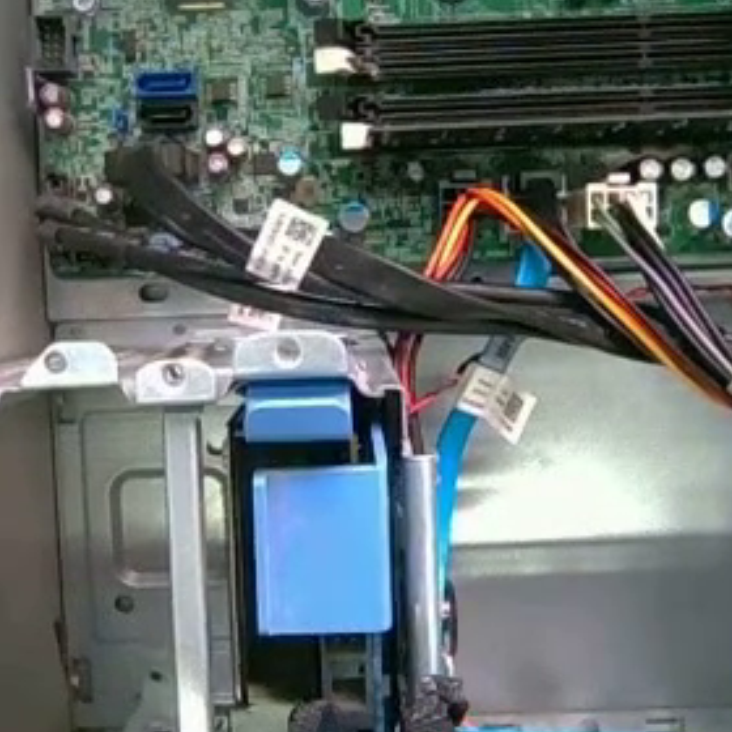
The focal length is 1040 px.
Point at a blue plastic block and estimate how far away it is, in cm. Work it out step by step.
Location: (320, 518)
Opposite edges: (318, 468), (324, 633)
Apparent size = sqrt((324 - 318)^2 + (633 - 468)^2) = 165 px
Real size: about 2.6 cm
Distance from the camera = focal length * real size / apparent size = 1040 * 2.6 / 165 = 16.4 cm
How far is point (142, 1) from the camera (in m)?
0.293
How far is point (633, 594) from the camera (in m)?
0.317
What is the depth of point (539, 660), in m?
0.319
